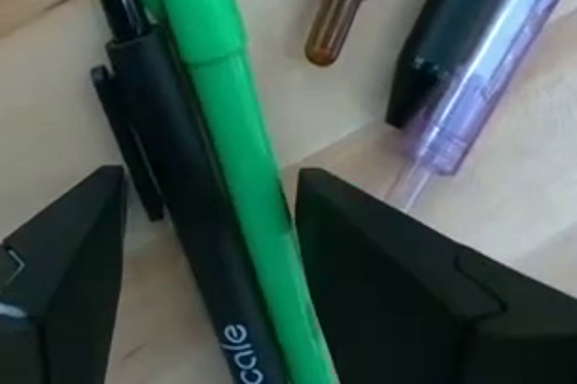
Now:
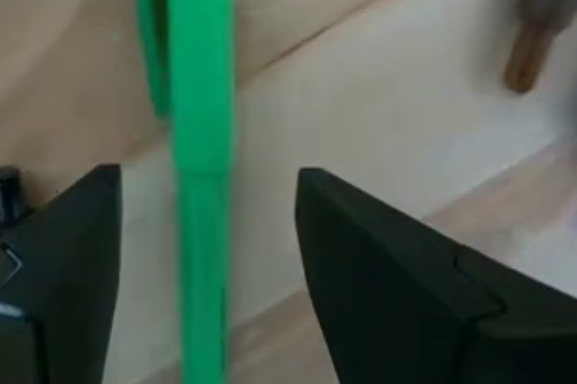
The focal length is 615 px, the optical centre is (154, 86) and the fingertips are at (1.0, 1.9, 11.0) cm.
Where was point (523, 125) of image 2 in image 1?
[328, 106]
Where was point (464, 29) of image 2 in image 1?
out of view
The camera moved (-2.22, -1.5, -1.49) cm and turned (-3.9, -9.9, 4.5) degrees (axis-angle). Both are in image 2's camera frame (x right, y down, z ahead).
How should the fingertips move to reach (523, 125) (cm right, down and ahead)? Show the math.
In image 1: (328, 106)
Lens distortion: small
With the camera's turn undone = (328, 106) rotated by (3.9, 9.9, -4.5) degrees = (450, 45)
Disparity in y = 45 - 125 = -80 px
Pixels from centre = 45 - 86 = -41 px
Depth = (focal length · move down - pixels from centre · move ahead) / disparity = (615 · (-1.5) - (-41) · (-1.49)) / (-80) = (-922.5 - 61.09) / (-80) = -983.59 / (-80) = 12.3 cm
Right of the camera = (x - centre x) · depth / focal length = (523 - 154) · 12.3 / 615 = 7.4 cm
Down from the camera = (y - centre y) · depth / focal length = (125 - 86) · 12.3 / 615 = 0.8 cm
Offset = (right, down, depth) - fingertips = (7.4, 0.8, 12.3) - (1.0, 1.9, 11.0) = (6.4, -1.1, 1.3) cm
Between the fingers? no
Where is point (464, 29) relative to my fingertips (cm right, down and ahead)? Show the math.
In image 1: out of view, so can't triangulate
Depth ≈ 11.6 cm
Right of the camera = (x - centre x) · depth / focal length = (464 - 154) · 11.6 / 615 = 5.8 cm
Down from the camera = (y - centre y) · depth / focal length = (29 - 86) · 11.6 / 615 = -1.1 cm
Offset = (right, down, depth) - fingertips = (5.8, -1.1, 11.6) - (1.0, 1.9, 11.0) = (4.8, -3.0, 0.6) cm
Between the fingers? no
